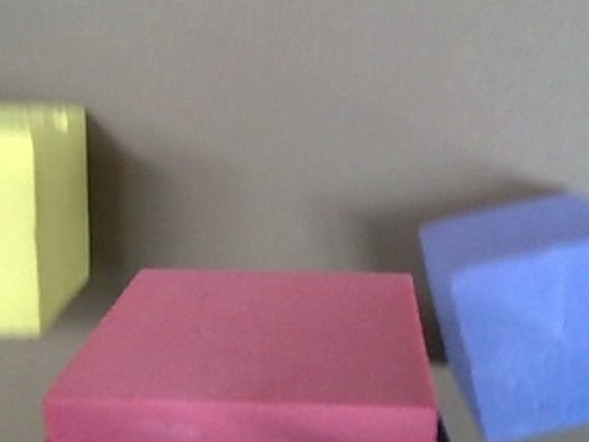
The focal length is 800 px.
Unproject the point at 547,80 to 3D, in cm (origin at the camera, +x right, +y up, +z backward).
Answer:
(9.2, 5.1, -28.3)

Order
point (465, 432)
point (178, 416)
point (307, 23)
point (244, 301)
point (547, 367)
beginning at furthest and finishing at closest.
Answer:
point (465, 432) > point (307, 23) > point (547, 367) > point (244, 301) > point (178, 416)

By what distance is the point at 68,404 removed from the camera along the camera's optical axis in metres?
0.120

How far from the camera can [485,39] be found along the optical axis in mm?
280

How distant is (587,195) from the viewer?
293mm

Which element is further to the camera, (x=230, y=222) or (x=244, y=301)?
(x=230, y=222)

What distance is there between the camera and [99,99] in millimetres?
286

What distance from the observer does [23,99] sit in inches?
11.28

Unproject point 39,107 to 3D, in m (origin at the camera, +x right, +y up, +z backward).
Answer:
(-0.092, 0.041, -0.286)

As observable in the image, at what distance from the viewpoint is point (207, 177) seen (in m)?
0.293

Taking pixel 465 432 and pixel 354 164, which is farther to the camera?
pixel 465 432

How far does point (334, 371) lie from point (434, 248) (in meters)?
0.146

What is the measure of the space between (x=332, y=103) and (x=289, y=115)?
16mm

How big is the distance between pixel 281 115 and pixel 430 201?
0.064 m

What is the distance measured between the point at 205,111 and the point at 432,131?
0.273 ft

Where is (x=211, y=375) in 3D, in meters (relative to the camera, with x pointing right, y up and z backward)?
(-0.013, -0.024, -0.126)

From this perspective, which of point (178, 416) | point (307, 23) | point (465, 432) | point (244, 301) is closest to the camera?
point (178, 416)

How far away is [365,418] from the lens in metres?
0.117

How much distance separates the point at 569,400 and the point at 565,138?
0.095 m

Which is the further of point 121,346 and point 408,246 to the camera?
point 408,246

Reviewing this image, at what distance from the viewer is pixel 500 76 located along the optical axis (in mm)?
283

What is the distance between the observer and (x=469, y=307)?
0.241 m
